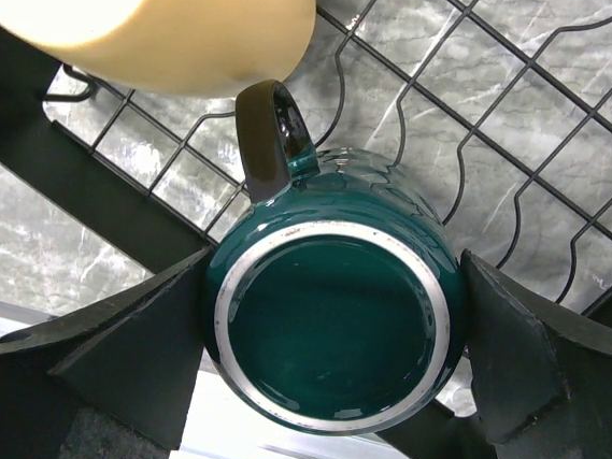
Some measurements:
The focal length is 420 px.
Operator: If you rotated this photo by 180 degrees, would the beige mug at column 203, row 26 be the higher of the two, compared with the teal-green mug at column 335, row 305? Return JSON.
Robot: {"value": "no"}
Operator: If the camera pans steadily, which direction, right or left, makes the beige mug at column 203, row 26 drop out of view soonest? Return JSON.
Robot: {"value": "right"}
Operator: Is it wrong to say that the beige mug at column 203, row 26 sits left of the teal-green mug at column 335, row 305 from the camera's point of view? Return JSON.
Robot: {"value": "no"}
